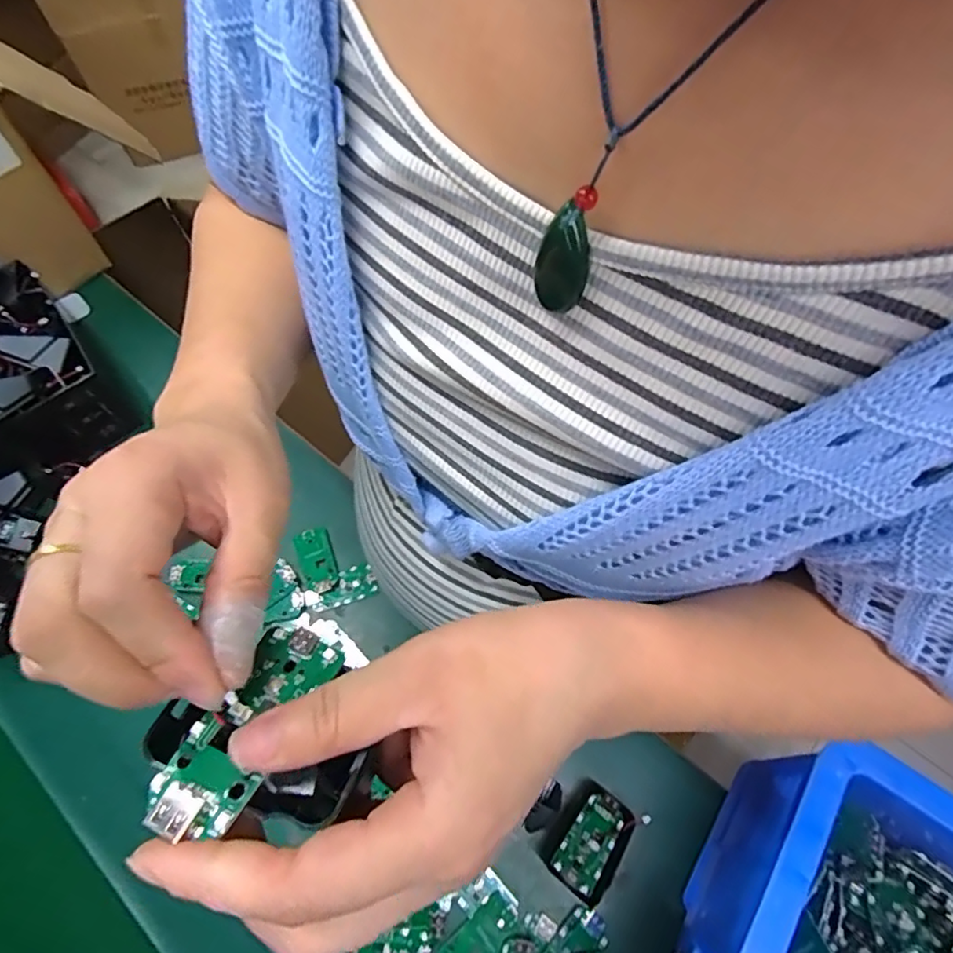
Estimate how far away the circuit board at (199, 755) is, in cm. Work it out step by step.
Opposite edges: (144, 816), (342, 669)
True size ≈ 7.3 cm
Apparent size = √((342 - 144)² + (816 - 669)²) = 247 px
Focal length ≈ 570 px
Distance = focal length · true size / apparent size = 570 · 7.3 / 247 = 16.8 cm
